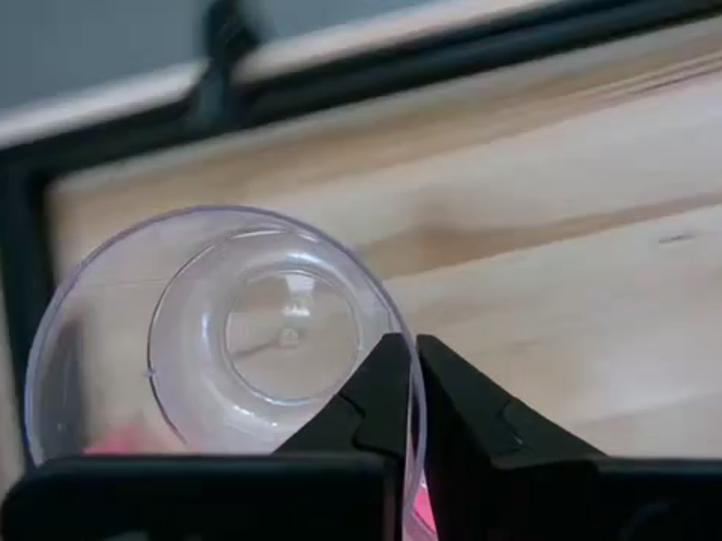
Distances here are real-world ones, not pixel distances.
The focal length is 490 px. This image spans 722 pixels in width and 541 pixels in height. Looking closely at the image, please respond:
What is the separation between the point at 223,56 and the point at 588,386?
26.1 centimetres

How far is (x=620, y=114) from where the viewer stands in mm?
251

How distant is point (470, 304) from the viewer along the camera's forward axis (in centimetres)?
24.7

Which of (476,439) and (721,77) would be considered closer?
(476,439)

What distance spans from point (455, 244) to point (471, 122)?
2.62 inches

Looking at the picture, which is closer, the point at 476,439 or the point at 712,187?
the point at 476,439

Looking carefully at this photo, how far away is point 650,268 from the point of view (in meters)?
0.240

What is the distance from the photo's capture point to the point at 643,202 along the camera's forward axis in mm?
244

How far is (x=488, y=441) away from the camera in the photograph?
6.1 cm

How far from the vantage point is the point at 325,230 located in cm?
26.1

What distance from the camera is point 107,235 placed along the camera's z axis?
27.2 centimetres

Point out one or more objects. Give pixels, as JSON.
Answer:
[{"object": "clear glass", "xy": [221, 331]}]

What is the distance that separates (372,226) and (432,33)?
0.108 metres

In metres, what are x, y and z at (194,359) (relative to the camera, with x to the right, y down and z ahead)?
(-0.055, 0.030, 0.163)

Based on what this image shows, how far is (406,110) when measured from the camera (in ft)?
0.854

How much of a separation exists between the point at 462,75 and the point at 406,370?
0.217 meters

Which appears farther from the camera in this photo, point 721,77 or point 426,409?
point 721,77

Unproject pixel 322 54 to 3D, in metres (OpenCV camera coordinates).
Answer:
(-0.020, -0.115, 0.261)
